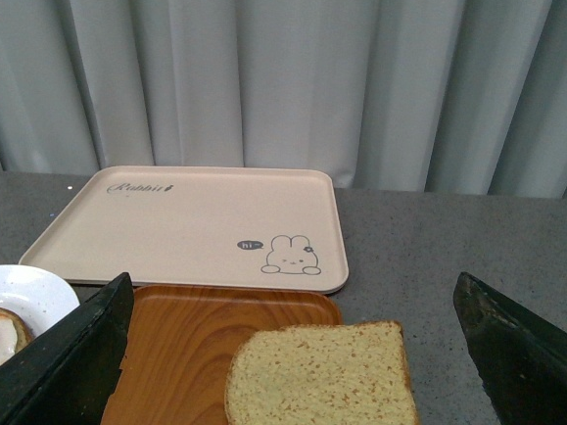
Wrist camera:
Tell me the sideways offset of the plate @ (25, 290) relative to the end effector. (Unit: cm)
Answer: left by 24.2 cm
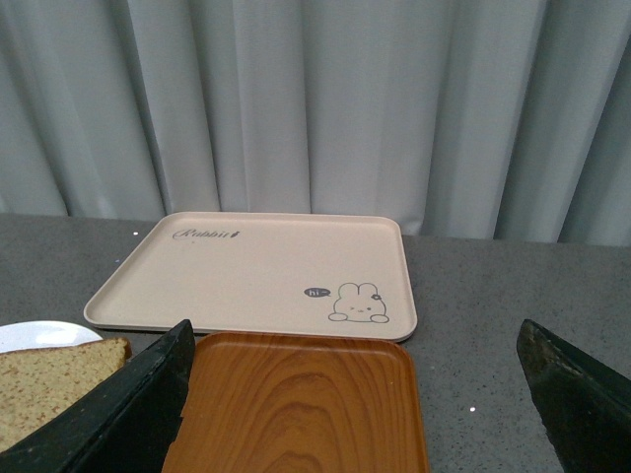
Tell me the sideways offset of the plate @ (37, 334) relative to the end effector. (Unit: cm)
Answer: left by 29.9 cm
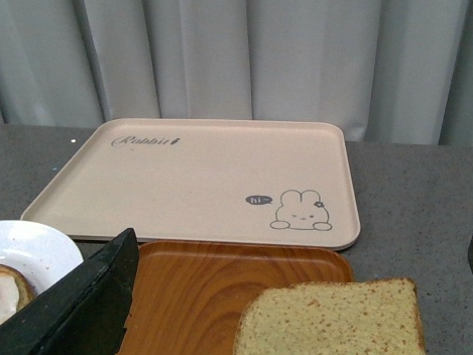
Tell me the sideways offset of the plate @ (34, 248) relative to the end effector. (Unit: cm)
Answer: left by 23.3 cm
